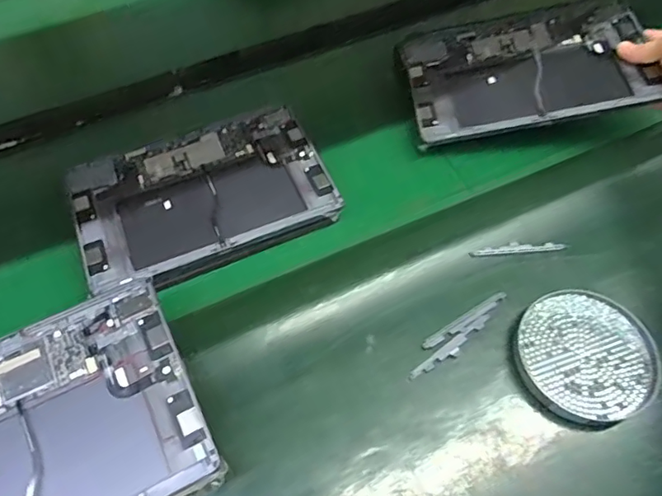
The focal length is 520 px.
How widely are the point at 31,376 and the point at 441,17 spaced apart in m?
0.764

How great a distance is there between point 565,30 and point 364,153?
26.6 centimetres

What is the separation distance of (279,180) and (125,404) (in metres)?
0.264

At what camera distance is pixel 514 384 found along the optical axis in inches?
17.52

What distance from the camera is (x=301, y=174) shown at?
0.538 meters

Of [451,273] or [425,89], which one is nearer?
[451,273]

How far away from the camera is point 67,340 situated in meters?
0.398

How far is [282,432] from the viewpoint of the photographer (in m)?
0.423

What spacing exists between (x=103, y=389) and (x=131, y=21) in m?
0.906

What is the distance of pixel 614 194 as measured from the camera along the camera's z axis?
1.883ft

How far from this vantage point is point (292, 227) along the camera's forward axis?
50.5 centimetres

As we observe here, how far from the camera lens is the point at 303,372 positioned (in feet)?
1.478

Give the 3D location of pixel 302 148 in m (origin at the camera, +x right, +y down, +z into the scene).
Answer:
(-0.032, -0.107, 0.555)

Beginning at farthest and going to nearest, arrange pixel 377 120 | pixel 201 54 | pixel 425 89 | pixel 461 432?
pixel 201 54
pixel 377 120
pixel 425 89
pixel 461 432

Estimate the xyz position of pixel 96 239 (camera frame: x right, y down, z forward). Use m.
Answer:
(-0.228, -0.008, 0.491)

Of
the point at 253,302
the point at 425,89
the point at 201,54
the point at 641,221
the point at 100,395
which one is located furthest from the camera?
the point at 201,54

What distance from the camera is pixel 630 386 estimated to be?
44.3 cm

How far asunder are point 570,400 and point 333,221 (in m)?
0.262

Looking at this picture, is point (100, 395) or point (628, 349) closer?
point (100, 395)

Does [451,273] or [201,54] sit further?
[201,54]

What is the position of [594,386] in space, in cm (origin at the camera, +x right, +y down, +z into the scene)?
(22.2, 11.6, 44.3)

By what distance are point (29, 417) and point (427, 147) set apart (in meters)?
0.440

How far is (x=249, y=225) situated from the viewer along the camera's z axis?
1.658 ft
